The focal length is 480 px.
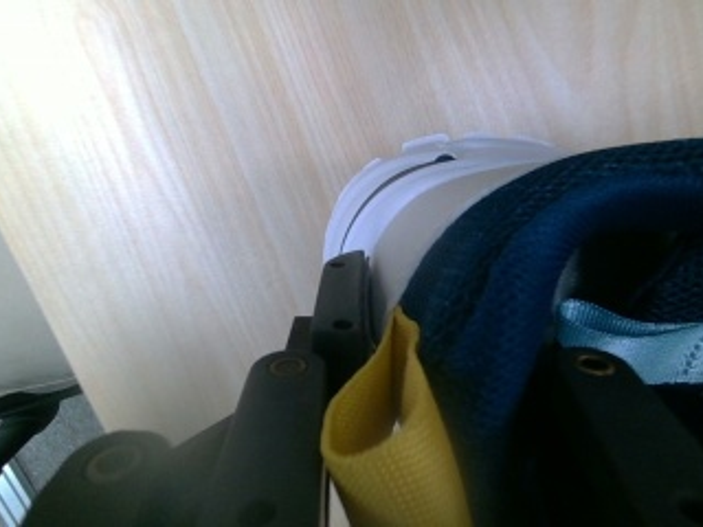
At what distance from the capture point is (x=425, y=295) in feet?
0.253

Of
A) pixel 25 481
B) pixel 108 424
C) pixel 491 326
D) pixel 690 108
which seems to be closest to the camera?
pixel 491 326

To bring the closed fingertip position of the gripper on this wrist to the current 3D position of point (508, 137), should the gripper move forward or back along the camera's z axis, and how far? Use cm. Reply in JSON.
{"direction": "forward", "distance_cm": 6.6}

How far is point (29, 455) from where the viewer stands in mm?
993

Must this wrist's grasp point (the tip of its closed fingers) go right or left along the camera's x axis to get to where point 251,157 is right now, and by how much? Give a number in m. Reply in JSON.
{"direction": "left", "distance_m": 0.052}

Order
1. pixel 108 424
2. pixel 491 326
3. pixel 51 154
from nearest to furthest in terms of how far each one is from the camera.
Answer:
pixel 491 326, pixel 51 154, pixel 108 424

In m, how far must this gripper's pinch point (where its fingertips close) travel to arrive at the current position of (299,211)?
0.091

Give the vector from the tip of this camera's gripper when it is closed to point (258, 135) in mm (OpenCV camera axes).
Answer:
(-49, -56, 75)

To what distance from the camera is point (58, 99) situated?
0.625 feet

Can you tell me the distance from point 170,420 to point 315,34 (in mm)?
175

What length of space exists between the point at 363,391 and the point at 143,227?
159mm

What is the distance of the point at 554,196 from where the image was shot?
73 mm

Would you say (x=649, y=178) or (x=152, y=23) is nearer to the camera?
(x=649, y=178)

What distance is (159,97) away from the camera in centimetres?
18.7

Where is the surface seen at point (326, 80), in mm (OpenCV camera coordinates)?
(-9, -69, 180)

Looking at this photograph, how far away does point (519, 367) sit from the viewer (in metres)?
0.069

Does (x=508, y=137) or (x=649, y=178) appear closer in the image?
(x=649, y=178)

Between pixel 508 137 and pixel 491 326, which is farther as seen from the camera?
pixel 508 137

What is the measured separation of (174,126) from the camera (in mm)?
189

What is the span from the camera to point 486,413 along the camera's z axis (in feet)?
0.221

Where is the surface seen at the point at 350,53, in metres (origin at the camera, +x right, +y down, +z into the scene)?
(0.000, -0.078, 0.177)

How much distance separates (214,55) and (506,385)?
167 mm

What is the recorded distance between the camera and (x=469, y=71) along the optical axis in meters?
0.174

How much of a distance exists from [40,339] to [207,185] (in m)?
0.193

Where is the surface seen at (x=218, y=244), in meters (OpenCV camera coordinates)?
(-0.054, -0.008, 0.197)

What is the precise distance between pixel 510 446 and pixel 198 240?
15.9cm

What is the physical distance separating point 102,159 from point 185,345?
0.084m
